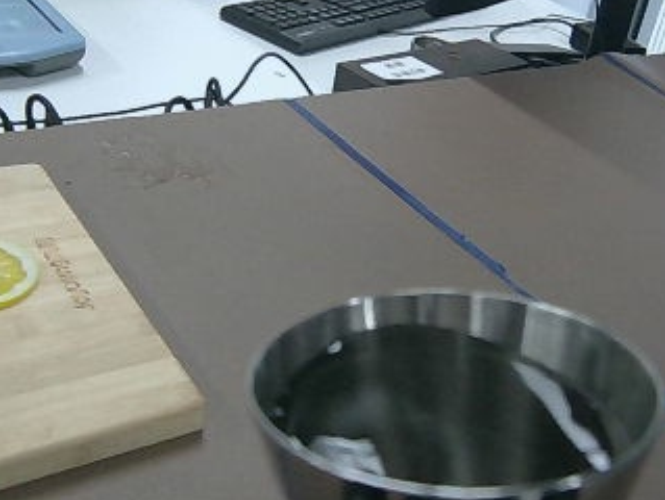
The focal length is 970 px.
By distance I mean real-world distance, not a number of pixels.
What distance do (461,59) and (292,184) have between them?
442mm

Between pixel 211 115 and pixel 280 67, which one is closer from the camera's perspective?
pixel 211 115

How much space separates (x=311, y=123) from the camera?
2.508 ft

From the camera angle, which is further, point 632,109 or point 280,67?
point 280,67

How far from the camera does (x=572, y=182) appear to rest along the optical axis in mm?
754

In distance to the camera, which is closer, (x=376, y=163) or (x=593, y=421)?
(x=593, y=421)

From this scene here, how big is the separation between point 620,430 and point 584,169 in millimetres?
646

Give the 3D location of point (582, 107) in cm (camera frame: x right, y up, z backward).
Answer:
(23.4, 13.3, -89.3)

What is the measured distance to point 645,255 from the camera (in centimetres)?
67.2

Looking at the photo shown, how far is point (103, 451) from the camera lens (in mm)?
431

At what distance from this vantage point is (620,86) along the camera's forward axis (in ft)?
3.151

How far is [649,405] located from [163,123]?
612mm

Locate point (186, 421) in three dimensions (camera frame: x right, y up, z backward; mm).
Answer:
(-66, -78, -452)

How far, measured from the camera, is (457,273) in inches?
24.12

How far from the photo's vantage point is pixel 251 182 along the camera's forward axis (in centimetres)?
67.0

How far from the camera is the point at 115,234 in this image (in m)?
0.588

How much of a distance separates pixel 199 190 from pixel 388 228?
129 mm

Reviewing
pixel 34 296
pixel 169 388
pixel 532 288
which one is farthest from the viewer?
pixel 532 288

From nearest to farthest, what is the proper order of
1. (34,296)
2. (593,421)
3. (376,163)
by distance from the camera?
1. (593,421)
2. (34,296)
3. (376,163)

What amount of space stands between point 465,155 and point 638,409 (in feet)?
2.040

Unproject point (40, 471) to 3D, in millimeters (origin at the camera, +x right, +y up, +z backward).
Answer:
(-122, -93, -418)

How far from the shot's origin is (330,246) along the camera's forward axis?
0.616 meters

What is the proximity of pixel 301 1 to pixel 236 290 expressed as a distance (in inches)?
32.10
